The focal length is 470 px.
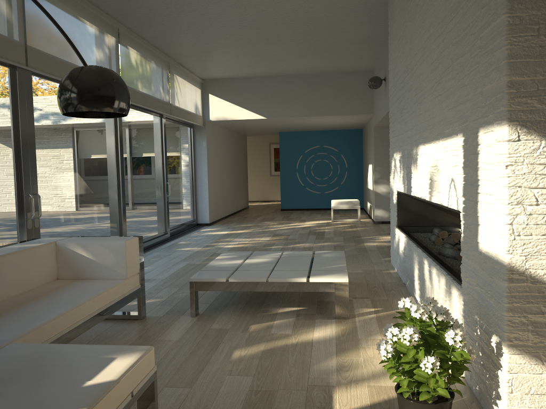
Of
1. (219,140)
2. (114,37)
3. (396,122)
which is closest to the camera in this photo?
(396,122)

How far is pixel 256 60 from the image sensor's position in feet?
27.1

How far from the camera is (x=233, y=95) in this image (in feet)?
31.9

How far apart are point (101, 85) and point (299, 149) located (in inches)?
447

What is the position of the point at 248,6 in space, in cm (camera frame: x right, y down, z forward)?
(-28, -225, 551)

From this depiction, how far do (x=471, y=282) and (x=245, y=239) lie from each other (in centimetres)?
569

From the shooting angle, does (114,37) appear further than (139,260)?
Yes

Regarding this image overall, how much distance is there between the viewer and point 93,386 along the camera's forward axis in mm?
1685

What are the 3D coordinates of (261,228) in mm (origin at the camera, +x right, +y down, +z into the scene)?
(-226, 588, 9331)

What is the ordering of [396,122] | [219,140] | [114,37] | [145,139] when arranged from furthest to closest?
[219,140]
[145,139]
[114,37]
[396,122]

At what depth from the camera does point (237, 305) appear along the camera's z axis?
3.97 meters

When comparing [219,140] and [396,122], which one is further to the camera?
[219,140]

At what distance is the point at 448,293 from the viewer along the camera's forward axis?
111 inches

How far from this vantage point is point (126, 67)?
20.3ft

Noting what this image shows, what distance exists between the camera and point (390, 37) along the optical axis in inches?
207

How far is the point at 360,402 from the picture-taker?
2265 millimetres

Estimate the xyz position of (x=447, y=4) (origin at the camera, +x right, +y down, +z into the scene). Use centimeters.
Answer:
(100, -111, 270)

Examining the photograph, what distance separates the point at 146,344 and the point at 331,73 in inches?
296

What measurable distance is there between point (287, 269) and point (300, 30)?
12.9 feet

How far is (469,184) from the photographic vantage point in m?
2.34

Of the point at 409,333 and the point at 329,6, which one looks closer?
the point at 409,333

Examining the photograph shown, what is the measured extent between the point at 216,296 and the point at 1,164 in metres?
2.12

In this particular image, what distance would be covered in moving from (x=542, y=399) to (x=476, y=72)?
56.2 inches
